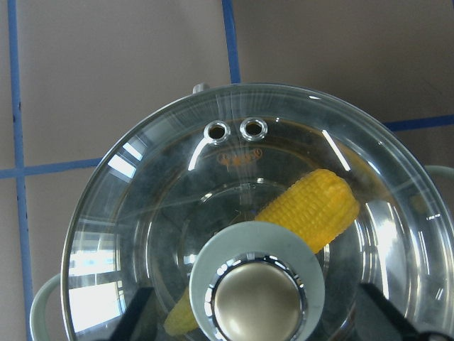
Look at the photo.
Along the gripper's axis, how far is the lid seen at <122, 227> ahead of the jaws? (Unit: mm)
81 mm
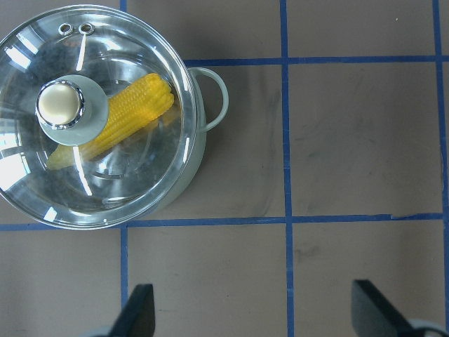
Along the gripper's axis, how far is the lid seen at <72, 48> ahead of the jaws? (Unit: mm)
244 mm
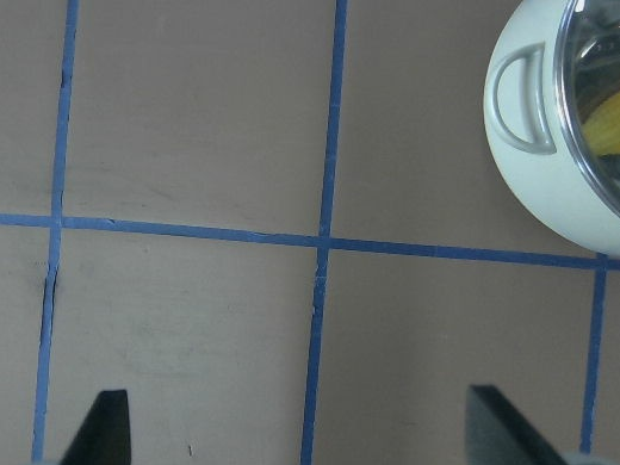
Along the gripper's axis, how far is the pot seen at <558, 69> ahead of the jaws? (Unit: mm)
196 mm
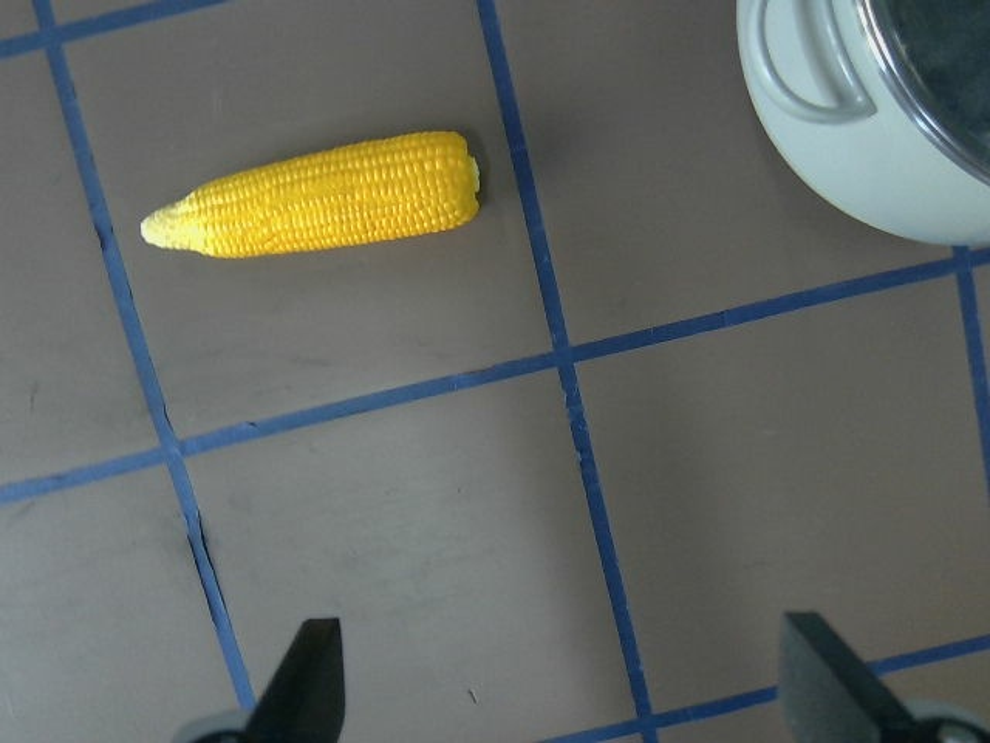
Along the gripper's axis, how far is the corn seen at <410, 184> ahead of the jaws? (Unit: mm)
217 mm
